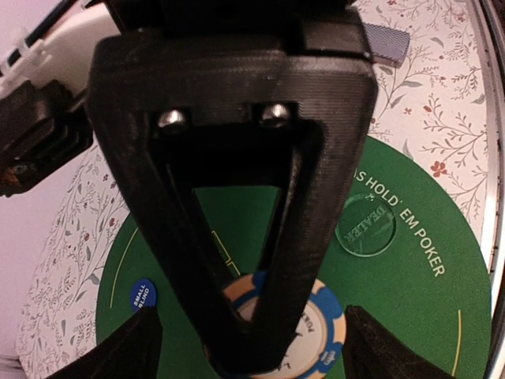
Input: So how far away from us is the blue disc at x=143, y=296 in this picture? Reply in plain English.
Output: That's 0.302 m.
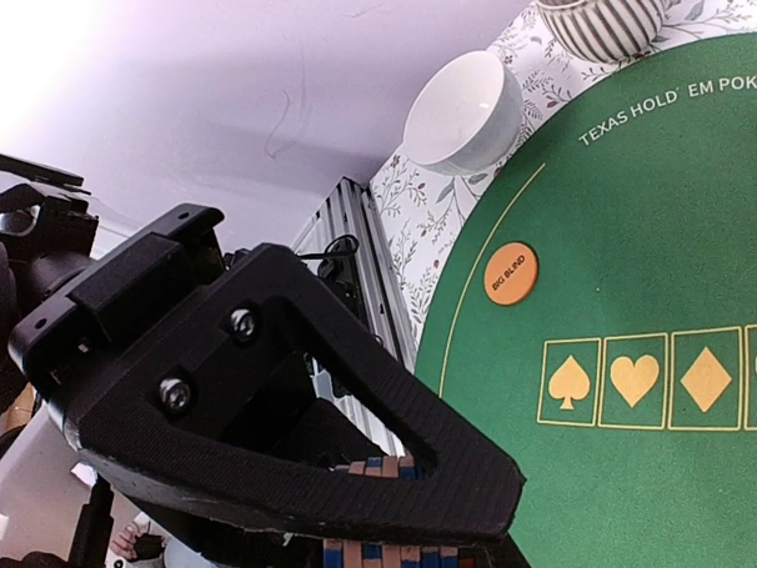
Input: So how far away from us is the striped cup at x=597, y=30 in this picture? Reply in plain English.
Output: That's 0.241 m.
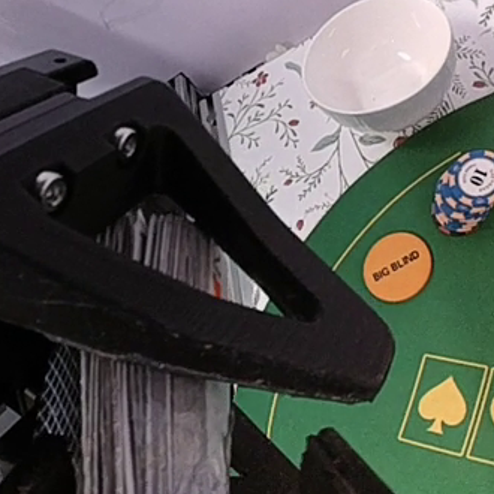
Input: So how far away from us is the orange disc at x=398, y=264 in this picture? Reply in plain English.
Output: That's 0.319 m.
